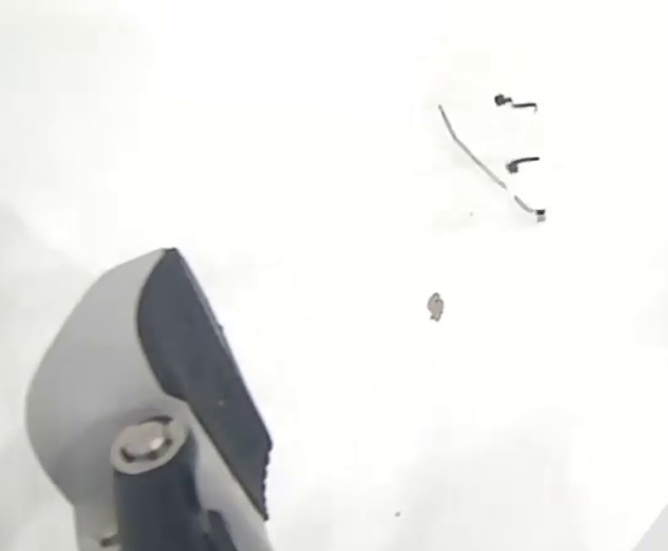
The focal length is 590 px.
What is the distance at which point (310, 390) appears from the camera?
236 mm

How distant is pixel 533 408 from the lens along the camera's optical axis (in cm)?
32.7

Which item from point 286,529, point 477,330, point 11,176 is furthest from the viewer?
point 477,330

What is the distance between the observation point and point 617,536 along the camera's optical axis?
39.1cm

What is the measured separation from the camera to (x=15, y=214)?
7.00 inches

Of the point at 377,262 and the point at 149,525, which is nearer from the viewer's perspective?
the point at 149,525

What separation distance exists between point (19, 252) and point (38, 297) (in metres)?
0.013

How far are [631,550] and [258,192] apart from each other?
15.41 inches

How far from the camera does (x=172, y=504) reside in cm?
8.2

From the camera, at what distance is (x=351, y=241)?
248mm

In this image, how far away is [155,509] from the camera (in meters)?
0.082

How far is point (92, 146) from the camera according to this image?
0.189 m

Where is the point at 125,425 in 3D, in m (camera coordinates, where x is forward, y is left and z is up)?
(0.095, 0.030, -0.022)

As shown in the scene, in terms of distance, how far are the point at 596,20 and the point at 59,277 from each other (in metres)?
0.359

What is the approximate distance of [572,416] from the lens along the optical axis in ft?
1.160

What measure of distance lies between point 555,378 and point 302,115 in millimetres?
220

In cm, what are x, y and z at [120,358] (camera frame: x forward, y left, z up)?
(9.9, 3.2, -1.3)

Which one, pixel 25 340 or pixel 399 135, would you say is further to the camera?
pixel 399 135

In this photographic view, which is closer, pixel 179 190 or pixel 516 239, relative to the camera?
pixel 179 190

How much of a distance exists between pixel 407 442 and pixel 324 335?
0.227 ft

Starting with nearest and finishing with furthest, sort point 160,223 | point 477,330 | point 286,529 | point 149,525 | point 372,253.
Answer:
1. point 149,525
2. point 160,223
3. point 286,529
4. point 372,253
5. point 477,330

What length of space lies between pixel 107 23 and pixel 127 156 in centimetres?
3.9

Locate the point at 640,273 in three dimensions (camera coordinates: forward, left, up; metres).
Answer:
(0.413, -0.232, 0.002)
